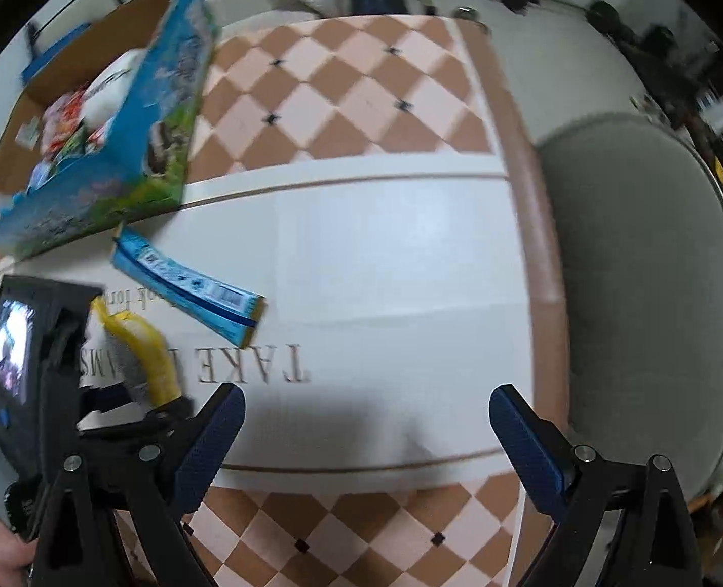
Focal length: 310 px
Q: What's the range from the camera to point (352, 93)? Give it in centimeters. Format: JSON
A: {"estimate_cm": 23.1}
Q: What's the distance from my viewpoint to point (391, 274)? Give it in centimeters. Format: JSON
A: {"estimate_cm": 21.6}
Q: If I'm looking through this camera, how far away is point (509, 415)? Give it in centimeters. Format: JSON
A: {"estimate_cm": 8.8}
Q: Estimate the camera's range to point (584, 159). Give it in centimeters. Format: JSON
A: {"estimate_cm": 19.8}
